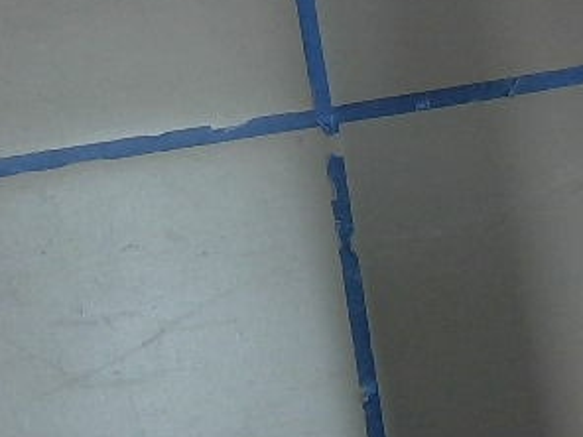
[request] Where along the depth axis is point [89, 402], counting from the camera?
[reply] 525 mm.
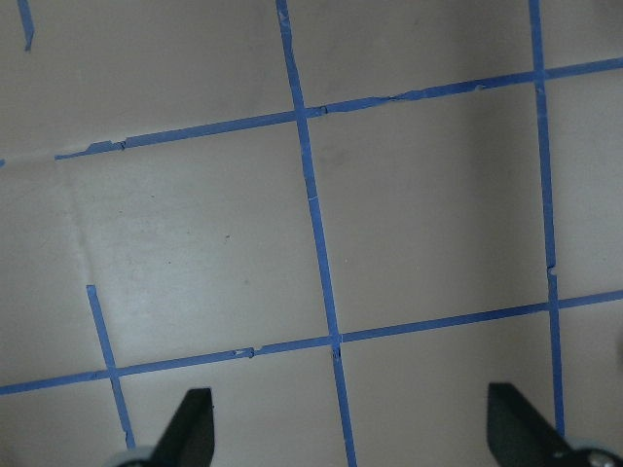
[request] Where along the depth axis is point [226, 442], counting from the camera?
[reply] 519 mm.
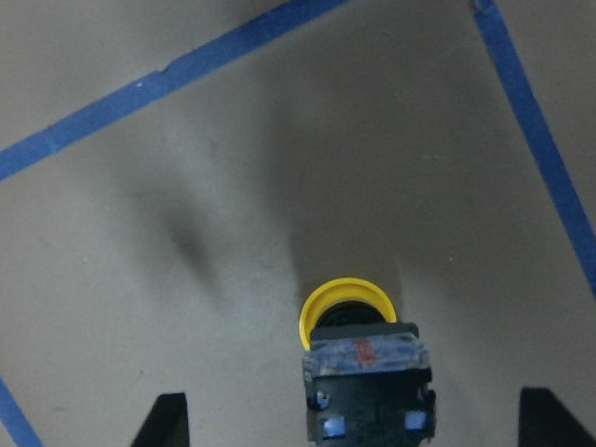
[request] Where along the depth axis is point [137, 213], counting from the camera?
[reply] 215 mm.
